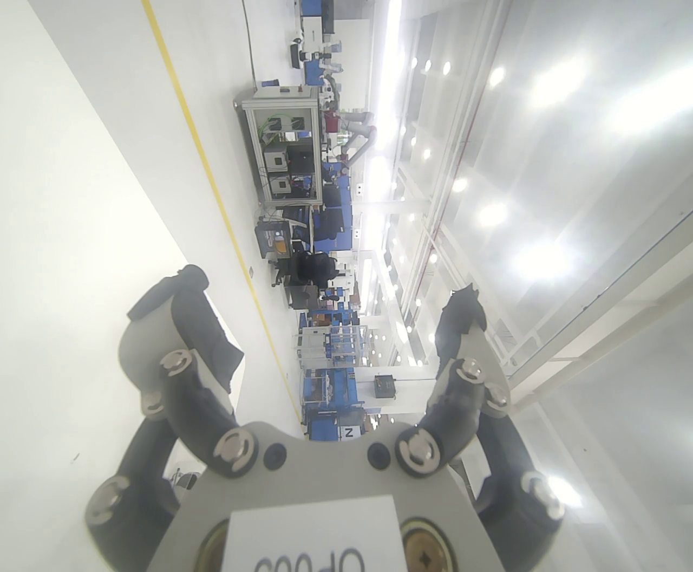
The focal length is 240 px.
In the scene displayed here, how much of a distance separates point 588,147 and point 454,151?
2.525m

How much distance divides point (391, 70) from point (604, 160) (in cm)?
435.8

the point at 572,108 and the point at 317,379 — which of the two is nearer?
the point at 572,108

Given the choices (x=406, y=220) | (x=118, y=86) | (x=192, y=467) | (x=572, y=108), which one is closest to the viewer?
(x=192, y=467)

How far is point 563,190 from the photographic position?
3195 millimetres

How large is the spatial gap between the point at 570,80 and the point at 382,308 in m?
5.161

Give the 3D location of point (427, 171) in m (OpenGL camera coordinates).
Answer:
(2.275, 2.718, -5.828)

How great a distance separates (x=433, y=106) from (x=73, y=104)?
6813mm

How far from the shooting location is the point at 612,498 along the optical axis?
3298mm

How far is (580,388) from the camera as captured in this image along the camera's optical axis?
3.895m

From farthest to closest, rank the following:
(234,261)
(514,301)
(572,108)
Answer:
(514,301) → (572,108) → (234,261)

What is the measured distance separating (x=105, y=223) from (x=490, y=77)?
239.91 inches

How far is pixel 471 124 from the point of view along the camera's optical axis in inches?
187.52

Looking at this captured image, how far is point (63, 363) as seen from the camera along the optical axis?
300mm

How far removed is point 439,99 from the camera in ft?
17.159

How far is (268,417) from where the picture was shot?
343.7 centimetres

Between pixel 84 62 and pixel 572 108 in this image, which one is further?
pixel 572 108

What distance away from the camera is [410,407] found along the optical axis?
609.3cm

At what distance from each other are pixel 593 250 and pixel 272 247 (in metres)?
4.116

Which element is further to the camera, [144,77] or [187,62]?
[187,62]

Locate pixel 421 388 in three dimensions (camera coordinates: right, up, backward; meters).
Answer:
(2.291, -2.699, -6.263)

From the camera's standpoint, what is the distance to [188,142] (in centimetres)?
176.4

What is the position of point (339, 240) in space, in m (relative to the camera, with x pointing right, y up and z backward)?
(0.115, 0.779, -4.274)
